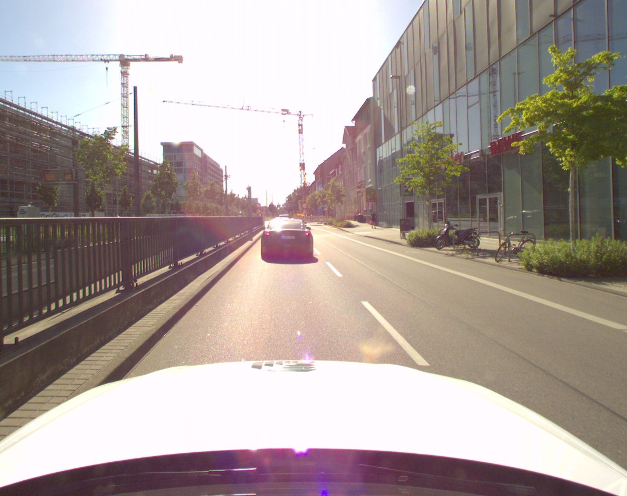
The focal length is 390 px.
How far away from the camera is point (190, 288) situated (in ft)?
23.8

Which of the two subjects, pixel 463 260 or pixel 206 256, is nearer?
pixel 206 256

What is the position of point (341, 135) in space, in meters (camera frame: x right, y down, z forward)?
(4.73, -19.84, 68.14)

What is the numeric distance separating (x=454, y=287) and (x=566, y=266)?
3.32 m

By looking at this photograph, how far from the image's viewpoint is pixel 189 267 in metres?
7.95

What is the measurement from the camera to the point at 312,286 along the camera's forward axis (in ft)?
28.7

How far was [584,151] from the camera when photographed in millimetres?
9468

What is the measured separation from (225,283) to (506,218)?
55.0ft

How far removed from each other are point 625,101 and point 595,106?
2.00ft

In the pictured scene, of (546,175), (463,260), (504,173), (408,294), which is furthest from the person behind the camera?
(504,173)

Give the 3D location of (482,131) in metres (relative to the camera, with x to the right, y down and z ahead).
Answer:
(9.36, -6.49, 22.17)

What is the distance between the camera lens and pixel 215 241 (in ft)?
39.9

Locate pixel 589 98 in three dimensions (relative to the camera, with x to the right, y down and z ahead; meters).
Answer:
(6.51, -3.54, 9.59)

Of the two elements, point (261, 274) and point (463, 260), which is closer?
point (261, 274)

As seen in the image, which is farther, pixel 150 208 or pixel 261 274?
pixel 150 208

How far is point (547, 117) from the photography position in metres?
10.6

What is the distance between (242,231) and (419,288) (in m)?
13.5

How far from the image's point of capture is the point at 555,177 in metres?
21.1

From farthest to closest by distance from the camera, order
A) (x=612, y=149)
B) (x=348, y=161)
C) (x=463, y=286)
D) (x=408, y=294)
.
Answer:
(x=348, y=161) > (x=612, y=149) > (x=463, y=286) > (x=408, y=294)

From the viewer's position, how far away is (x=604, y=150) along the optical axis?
10118 millimetres

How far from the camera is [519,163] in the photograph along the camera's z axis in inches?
753

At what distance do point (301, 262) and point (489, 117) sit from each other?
49.3 feet

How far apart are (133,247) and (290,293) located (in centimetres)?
326
